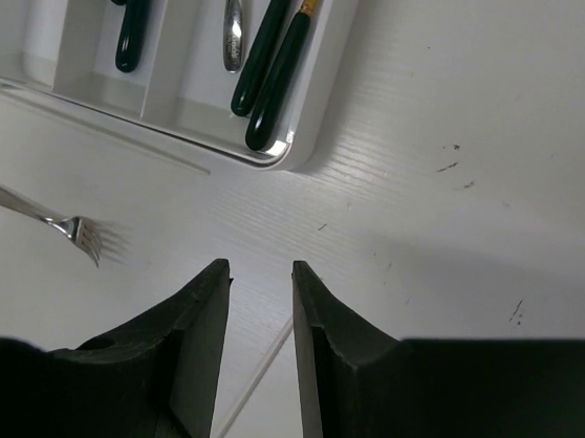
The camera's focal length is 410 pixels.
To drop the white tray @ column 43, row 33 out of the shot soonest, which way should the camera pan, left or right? right
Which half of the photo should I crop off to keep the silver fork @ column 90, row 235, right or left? right
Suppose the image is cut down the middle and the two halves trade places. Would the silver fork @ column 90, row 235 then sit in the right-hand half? yes
